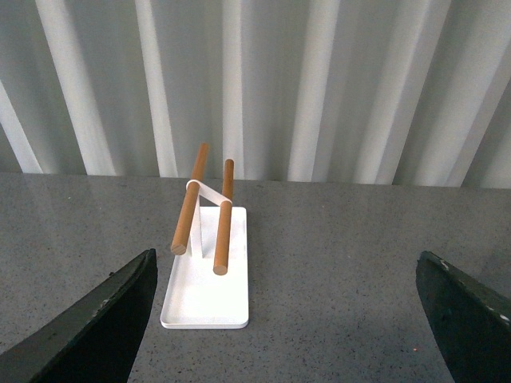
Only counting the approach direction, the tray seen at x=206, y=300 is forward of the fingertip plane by 0.216 m.
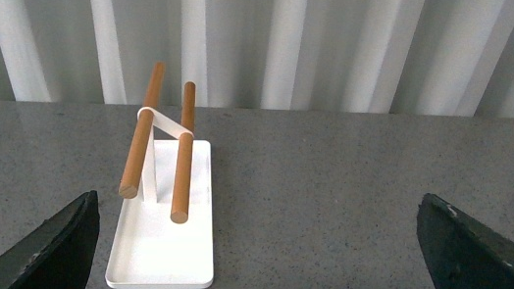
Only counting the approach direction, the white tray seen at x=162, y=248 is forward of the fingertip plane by 0.225 m.
